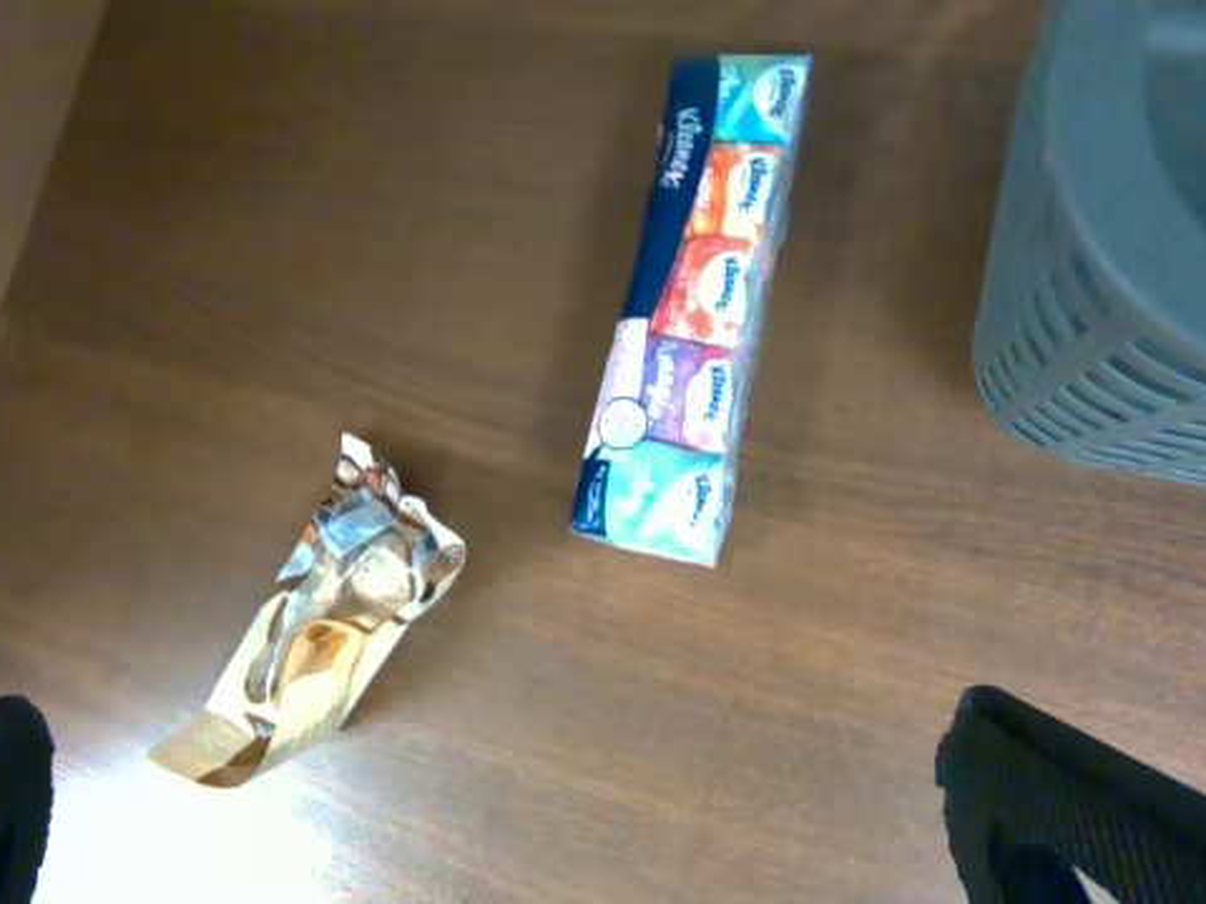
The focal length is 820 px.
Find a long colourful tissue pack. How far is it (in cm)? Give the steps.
Position in the image: (651, 503)
Edge pixels: (643, 550), (742, 55)
Apparent size = sqrt((742 - 643)^2 + (550 - 55)^2) = 505 px
Real size: about 26.6 cm
Distance = focal length * real size / apparent size = 820 * 26.6 / 505 = 43.2 cm
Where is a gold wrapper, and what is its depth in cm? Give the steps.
Position in the image: (373, 566)
Edge pixels: (229, 785), (406, 496)
Apparent size = sqrt((406 - 229)^2 + (785 - 496)^2) = 339 px
Real size: about 18.0 cm
Distance = focal length * real size / apparent size = 820 * 18.0 / 339 = 43.5 cm
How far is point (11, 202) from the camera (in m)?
0.60
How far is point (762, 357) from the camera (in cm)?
45.8
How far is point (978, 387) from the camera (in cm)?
39.4
